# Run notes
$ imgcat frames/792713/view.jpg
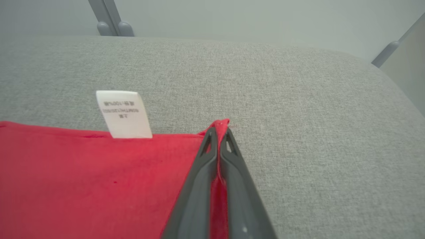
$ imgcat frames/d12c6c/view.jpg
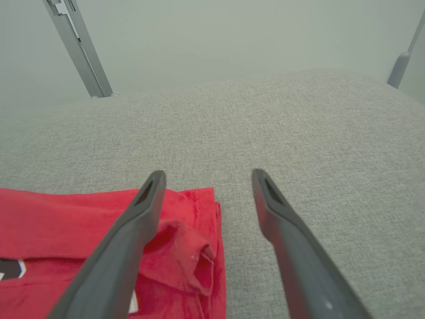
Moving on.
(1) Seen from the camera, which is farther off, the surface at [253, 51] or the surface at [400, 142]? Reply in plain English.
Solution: Of the surface at [253, 51] and the surface at [400, 142], the more distant from the viewpoint is the surface at [253, 51].
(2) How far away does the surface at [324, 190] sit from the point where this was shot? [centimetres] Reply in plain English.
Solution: The distance between the lens and the surface at [324, 190] is 18.2 cm.
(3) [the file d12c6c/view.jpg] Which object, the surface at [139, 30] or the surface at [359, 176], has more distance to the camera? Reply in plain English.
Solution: When the surface at [139, 30] and the surface at [359, 176] are compared by camera distance, the farther is the surface at [139, 30].
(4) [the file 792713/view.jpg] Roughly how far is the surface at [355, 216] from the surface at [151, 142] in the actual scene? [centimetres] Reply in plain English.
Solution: The Euclidean distance from the surface at [355, 216] to the surface at [151, 142] measures 16.1 cm.
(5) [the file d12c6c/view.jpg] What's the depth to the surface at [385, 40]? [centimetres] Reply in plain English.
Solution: Measured from the camera, the surface at [385, 40] is 67.3 cm away.
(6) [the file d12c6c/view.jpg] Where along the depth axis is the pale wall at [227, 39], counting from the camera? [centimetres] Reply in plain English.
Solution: The camera sees the pale wall at [227, 39] at a depth of 61.7 cm.
